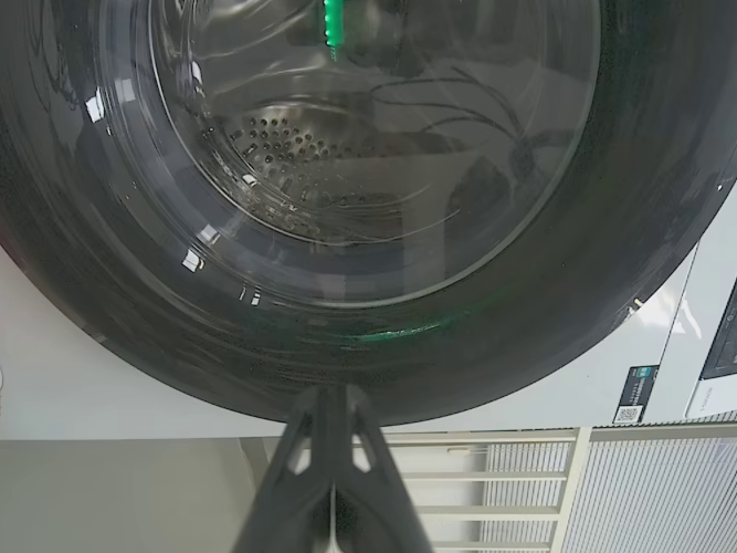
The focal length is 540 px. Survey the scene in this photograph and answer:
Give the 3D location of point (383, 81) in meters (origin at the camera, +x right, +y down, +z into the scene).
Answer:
(0.011, -0.131, 0.383)

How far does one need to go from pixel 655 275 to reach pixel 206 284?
0.323 meters

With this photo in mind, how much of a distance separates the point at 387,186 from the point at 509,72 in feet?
0.357

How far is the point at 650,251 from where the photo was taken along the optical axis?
37.5 cm

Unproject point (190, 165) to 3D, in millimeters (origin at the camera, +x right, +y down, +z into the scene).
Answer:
(-133, -83, 408)

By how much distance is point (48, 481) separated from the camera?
2.388 ft

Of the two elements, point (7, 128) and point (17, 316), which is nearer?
point (7, 128)

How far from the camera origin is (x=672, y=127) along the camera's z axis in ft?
1.104

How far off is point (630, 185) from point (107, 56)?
0.352 metres

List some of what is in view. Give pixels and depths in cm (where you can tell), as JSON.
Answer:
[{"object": "door", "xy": [64, 259], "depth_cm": 36.9}, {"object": "white rack", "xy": [507, 524]}]

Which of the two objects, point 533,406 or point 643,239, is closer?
point 643,239

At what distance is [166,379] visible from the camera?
16.64 inches

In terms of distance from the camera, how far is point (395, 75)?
1.249ft

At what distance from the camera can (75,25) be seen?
1.063 ft

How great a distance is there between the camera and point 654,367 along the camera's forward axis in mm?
486

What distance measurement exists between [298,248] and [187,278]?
9.1cm

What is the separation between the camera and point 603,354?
0.477 meters
